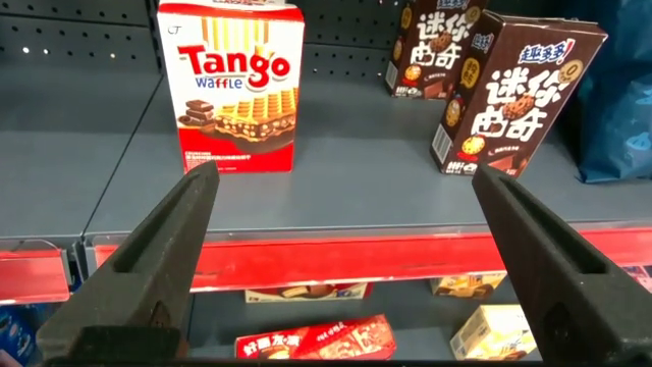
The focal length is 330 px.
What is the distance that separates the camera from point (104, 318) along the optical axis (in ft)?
0.208

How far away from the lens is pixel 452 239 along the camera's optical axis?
283 millimetres

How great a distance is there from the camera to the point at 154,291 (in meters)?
0.074

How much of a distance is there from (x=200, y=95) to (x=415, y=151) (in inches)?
9.33

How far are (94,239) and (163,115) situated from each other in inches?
6.98

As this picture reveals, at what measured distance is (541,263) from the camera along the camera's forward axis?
0.084 metres

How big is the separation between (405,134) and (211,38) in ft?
0.843

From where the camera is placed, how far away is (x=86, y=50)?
0.424 metres

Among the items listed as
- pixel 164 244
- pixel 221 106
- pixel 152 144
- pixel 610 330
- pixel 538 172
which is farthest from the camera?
pixel 538 172

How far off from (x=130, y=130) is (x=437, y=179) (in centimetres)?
32.2

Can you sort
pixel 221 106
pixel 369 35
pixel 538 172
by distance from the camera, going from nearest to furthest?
1. pixel 221 106
2. pixel 538 172
3. pixel 369 35

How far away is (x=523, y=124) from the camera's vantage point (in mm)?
315

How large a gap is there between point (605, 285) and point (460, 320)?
0.708 meters

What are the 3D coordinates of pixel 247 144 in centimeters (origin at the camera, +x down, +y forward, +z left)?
(-3.7, 29.2, 6.8)

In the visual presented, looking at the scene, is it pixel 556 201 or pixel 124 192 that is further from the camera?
pixel 556 201

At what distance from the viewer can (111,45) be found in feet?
1.396

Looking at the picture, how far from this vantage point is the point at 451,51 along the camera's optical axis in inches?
18.10

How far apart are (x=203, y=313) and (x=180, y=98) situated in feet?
1.689

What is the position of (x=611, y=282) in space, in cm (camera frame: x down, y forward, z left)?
(2.1, 7.3, -6.3)

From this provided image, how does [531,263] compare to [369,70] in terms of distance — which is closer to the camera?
[531,263]

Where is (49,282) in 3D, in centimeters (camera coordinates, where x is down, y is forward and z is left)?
(7.0, 24.2, 20.0)

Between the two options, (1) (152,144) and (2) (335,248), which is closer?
(2) (335,248)

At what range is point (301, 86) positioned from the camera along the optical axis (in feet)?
1.550
